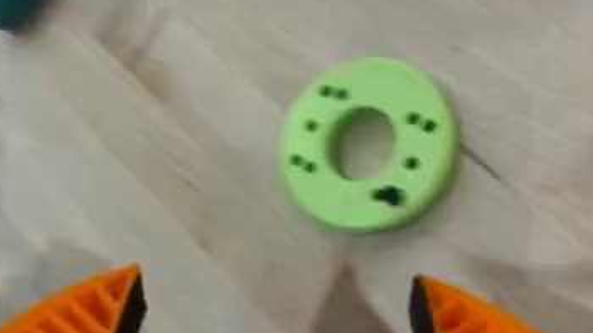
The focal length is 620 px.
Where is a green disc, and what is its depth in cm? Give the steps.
Pixel: (363, 206)
Edges: (304, 210), (432, 82)
Size in pixels = √((432 − 304)² + (210 − 82)²) = 181 px
True size ≈ 8.8 cm
Depth = focal length × true size ÷ size in pixels = 620 × 8.8 ÷ 181 = 30.1 cm
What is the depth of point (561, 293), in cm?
28.8
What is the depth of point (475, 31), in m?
0.307
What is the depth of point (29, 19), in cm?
44.3
